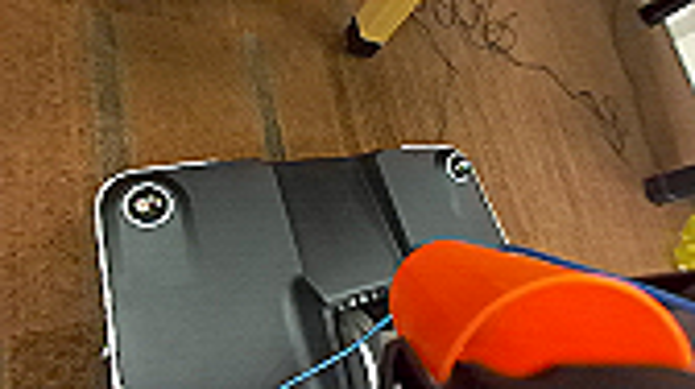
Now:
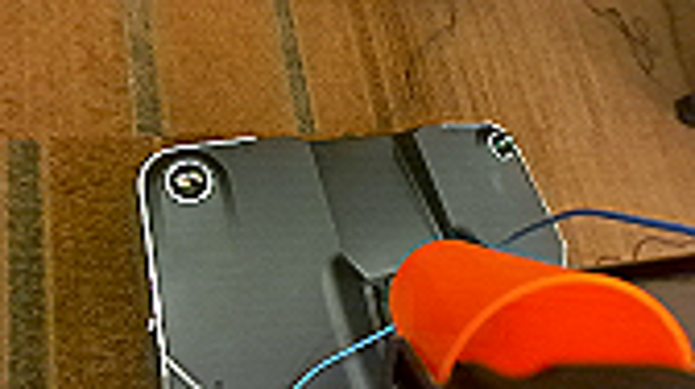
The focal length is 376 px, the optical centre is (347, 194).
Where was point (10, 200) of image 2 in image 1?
out of view
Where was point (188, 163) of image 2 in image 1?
[146, 188]
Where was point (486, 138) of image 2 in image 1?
[444, 159]
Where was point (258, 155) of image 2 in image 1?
[220, 176]
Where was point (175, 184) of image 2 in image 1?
[134, 208]
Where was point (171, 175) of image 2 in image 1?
[130, 200]
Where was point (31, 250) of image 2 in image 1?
out of view
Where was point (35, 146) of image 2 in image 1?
out of view
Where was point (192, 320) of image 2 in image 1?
[148, 348]
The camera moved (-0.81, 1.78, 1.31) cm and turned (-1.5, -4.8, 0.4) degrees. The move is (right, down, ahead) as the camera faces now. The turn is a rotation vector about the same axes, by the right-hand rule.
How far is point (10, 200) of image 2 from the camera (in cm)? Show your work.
Same point in image 1: out of view, so can't triangulate
Depth: about 62.0 cm
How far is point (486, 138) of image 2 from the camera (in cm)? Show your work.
Same point in image 1: (444, 159)
Lens distortion: small
Without the rotation = (444, 159) rotated by (1.5, 4.8, -0.4) degrees = (478, 147)
Shift in y = 147 - 138 = 9 px, too small to triangulate
Depth: about 69.6 cm
